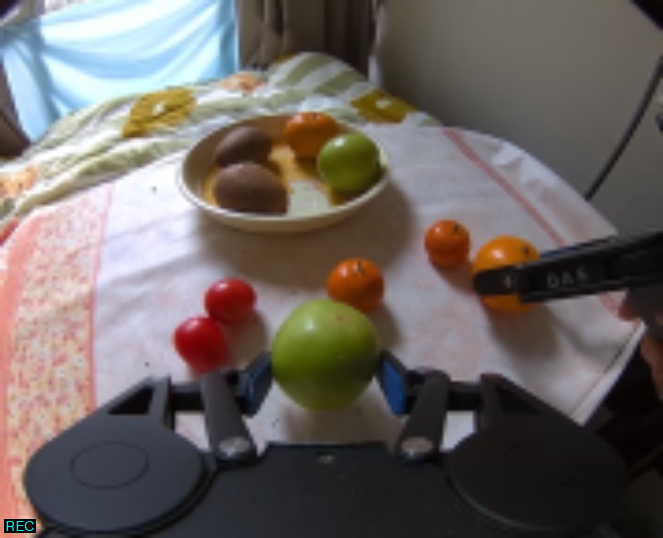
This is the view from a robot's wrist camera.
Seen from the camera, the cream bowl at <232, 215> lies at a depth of 0.203 m.
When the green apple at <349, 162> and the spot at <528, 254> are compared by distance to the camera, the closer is the spot at <528, 254>.
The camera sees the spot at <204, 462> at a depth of 0.054 m.
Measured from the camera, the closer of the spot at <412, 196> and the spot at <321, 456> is the spot at <321, 456>.
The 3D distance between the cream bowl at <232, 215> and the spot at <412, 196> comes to 0.176 m.
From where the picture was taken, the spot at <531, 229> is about 0.277 m away.
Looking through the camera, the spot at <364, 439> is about 0.154 m away.
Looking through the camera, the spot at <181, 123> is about 0.683 m away.
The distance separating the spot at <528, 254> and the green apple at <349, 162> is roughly 0.156 m.
